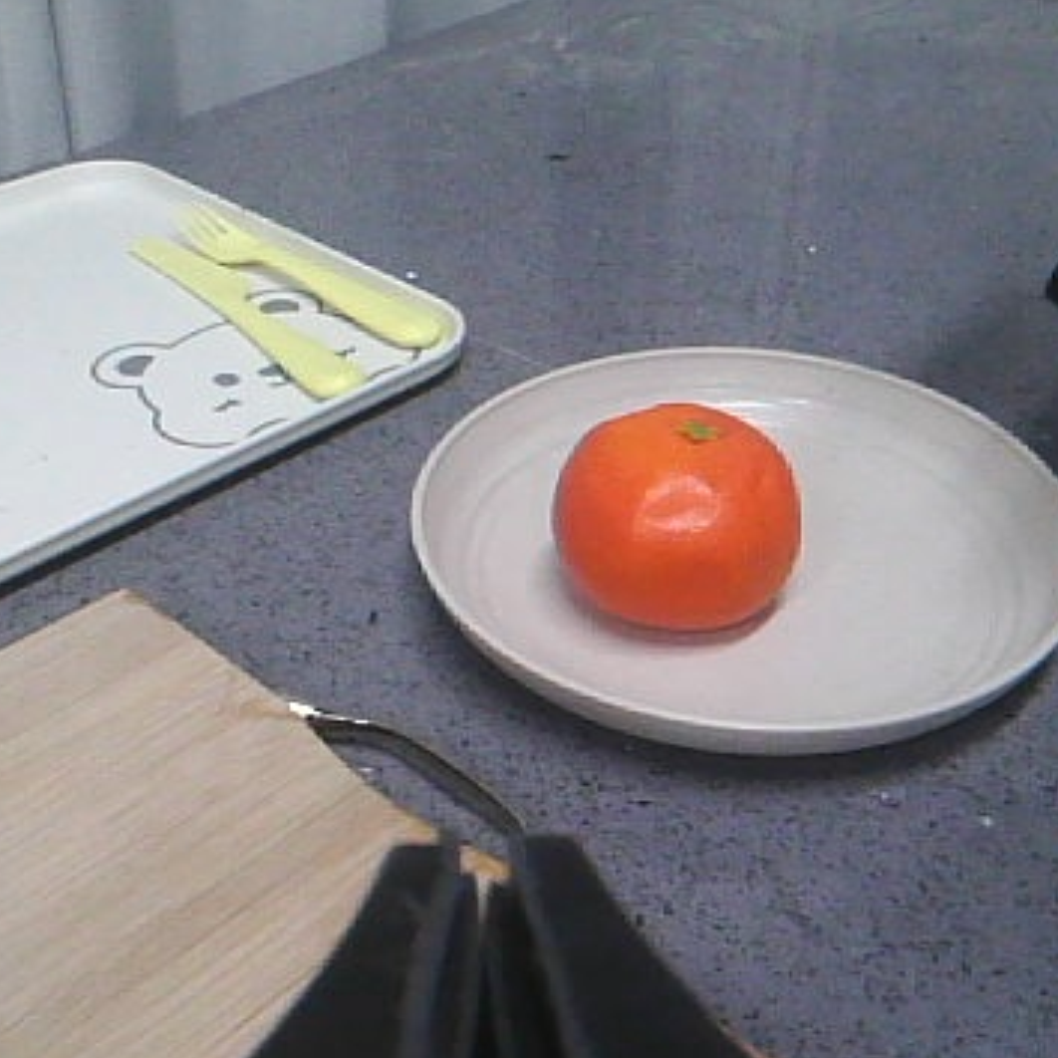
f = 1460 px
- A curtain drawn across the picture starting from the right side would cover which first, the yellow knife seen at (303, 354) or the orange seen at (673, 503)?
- the orange
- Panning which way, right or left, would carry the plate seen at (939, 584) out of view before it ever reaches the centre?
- left
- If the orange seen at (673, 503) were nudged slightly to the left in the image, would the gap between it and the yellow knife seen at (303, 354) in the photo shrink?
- yes
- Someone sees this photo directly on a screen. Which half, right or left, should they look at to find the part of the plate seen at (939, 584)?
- right
